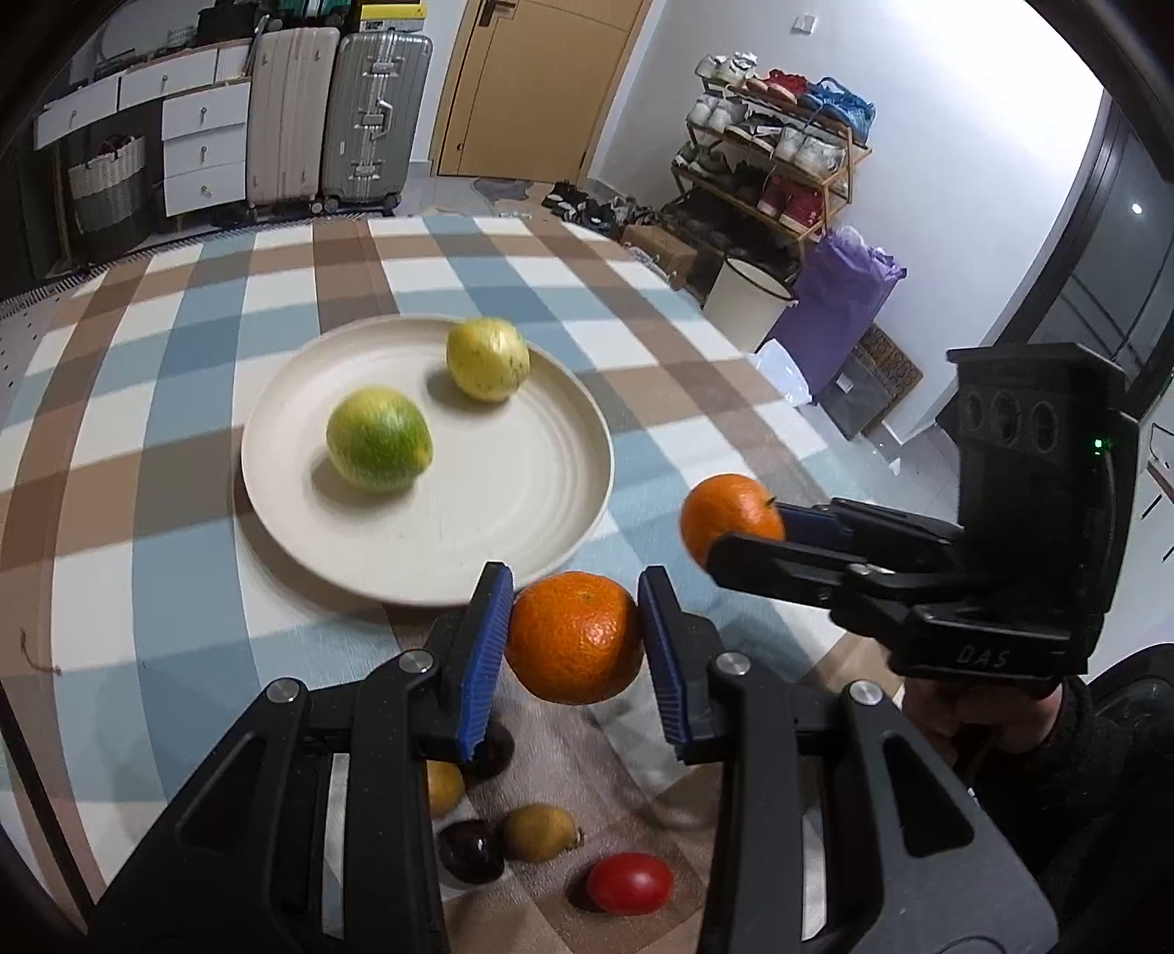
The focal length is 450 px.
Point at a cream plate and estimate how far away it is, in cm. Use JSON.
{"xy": [558, 529], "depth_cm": 22.5}
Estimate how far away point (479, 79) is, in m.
1.586
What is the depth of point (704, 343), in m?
0.434
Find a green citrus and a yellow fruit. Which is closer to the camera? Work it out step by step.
Green citrus: at (377, 439), depth: about 18.4 cm
Yellow fruit: at (486, 359), depth: about 24.4 cm
Compare the depths: 18.4 < 24.4
Closer to the camera: green citrus
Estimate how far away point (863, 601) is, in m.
0.106
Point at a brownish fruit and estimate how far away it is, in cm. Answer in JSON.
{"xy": [538, 833], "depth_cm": 11.5}
